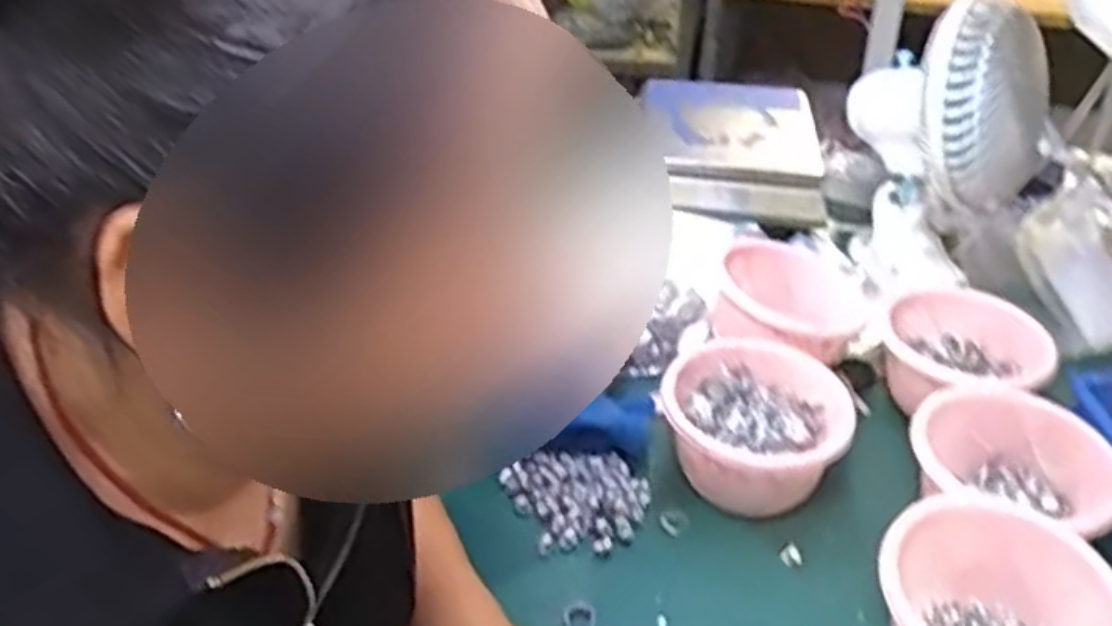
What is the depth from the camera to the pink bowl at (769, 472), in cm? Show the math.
Opposite edges: (658, 408), (856, 409)
Real size across the line of sight ≈ 16.6 cm
Size in pixels = √((856 - 658)² + (409 - 408)²) = 198 px
Focal length ≈ 940 px
Distance from the camera = focal length × real size / size in pixels = 940 × 16.6 / 198 = 78.8 cm
